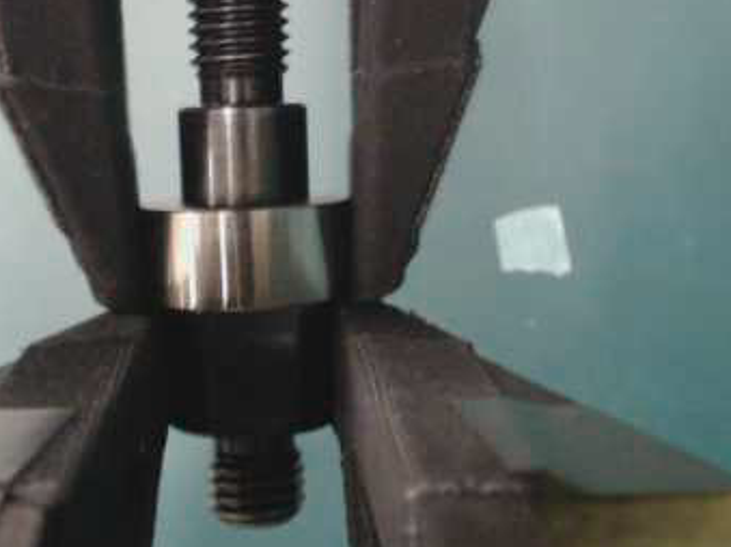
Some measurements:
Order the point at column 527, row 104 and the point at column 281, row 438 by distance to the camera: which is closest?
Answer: The point at column 281, row 438 is nearer.
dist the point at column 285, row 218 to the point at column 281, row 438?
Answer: Around 2.4 cm, point to point.
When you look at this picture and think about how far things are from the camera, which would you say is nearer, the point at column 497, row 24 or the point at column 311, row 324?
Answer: Pretty sure it's the point at column 311, row 324.
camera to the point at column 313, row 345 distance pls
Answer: Estimated at 14.8 cm.
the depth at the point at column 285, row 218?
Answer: 14.4 cm or so.
